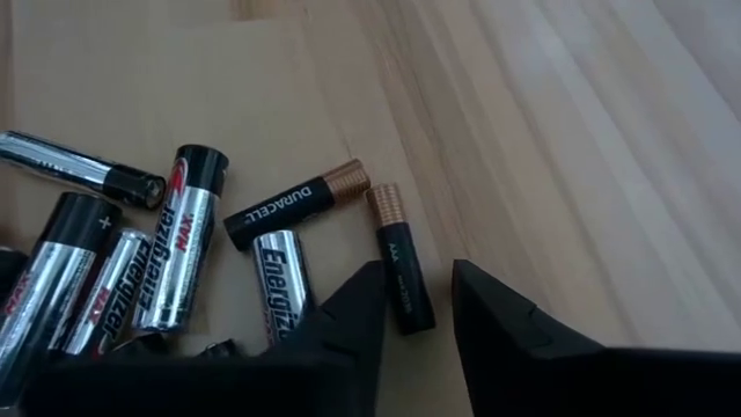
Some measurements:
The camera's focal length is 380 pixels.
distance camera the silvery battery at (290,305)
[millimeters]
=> 92 millimeters.
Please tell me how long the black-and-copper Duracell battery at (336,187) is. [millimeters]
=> 42 millimeters.
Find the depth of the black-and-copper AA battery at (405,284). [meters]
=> 0.102 meters.
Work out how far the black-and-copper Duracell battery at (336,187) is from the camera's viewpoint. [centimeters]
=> 10.9 centimeters.
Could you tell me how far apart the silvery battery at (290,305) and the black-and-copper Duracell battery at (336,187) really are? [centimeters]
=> 3.6 centimeters.
